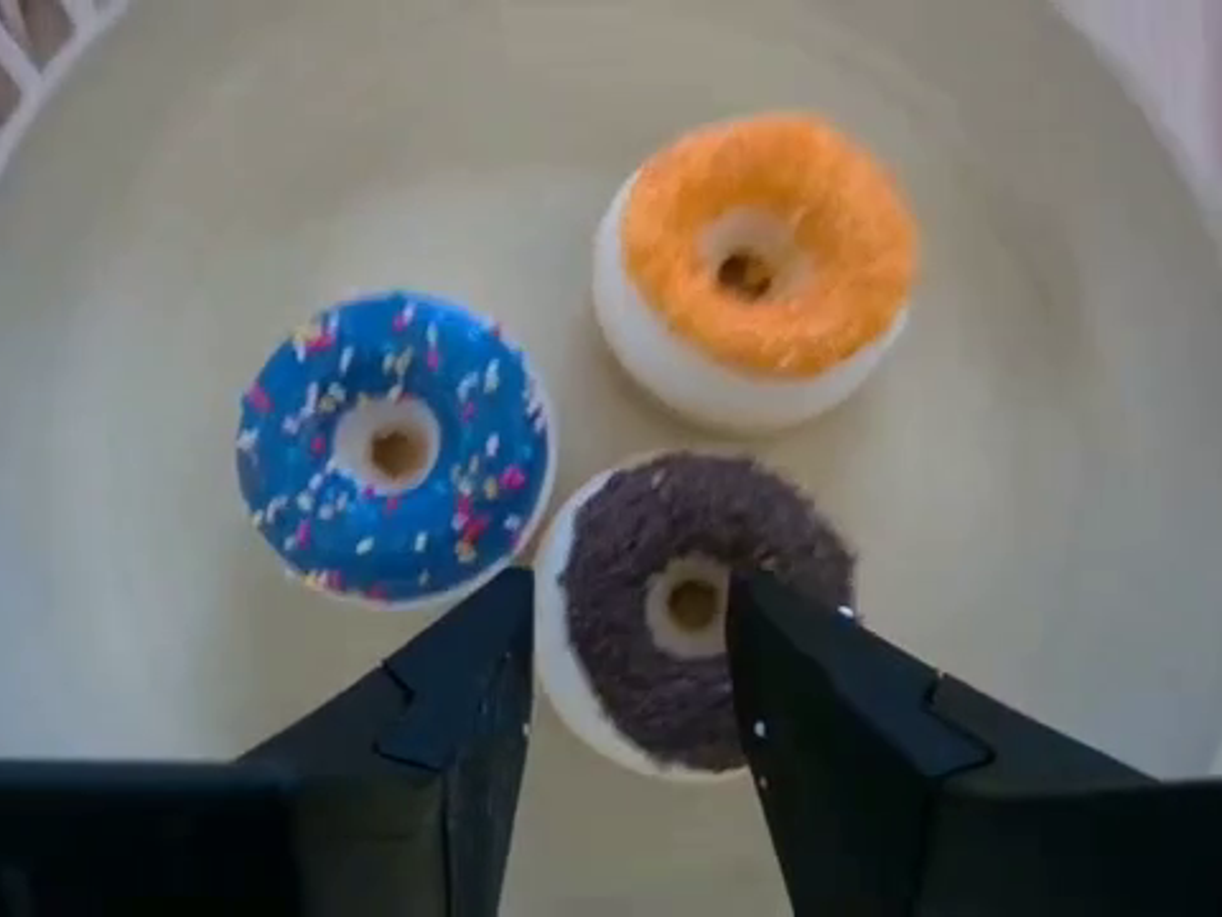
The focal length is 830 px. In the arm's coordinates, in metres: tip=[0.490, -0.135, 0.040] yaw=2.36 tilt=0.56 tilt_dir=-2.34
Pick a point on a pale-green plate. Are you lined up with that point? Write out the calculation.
Pale-green plate: at (70, 640)
Going straight down, the gripper lands at: (629, 615)
Offset right in the image ≈ -0.084 m
Offset up in the image ≈ -0.005 m
Image right, in the arm's axes = (cos(yaw), sin(yaw)) = (cos(2.36), sin(2.36)) = (-0.710, 0.704)
Image up, in the arm's axes = (-sin(yaw), cos(yaw)) = (-0.704, -0.710)
Move = offset right × image right + offset up × image up = -0.084 × (-0.710, 0.704) + (-0.005) × (-0.704, -0.710) = (0.063, -0.056) m
Target = tip + move = (0.490, -0.135) + (0.063, -0.056) = (0.553, -0.191) m
Distance to move = √(0.063² + (-0.056)²) = 0.084 m
Lined up (within 0.02 m)? 0.084 ≥ 0.02, so no
